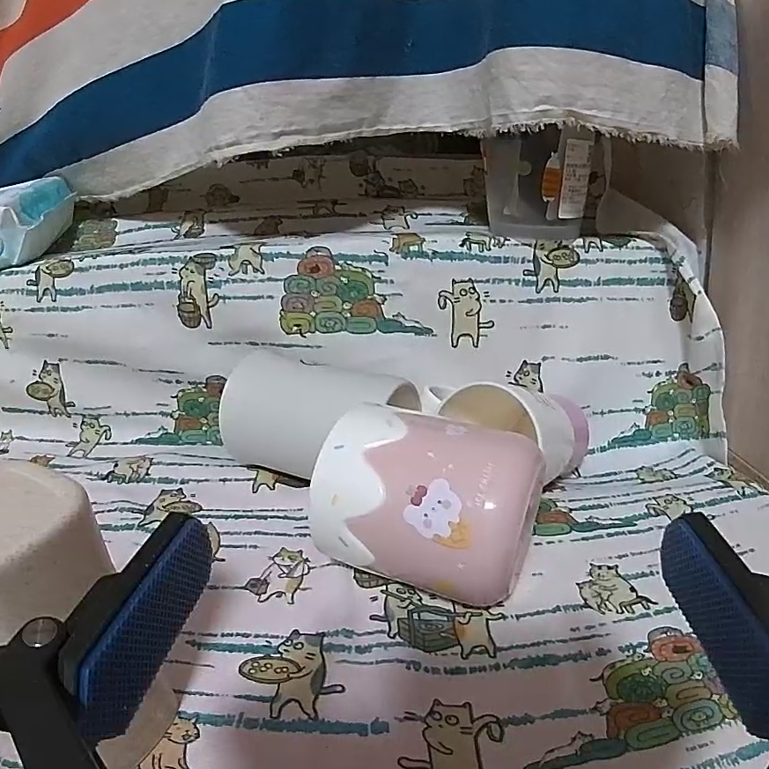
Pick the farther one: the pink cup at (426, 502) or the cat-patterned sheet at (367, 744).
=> The pink cup is further.
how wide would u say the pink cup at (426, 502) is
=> Best guess: 9.7 centimeters.
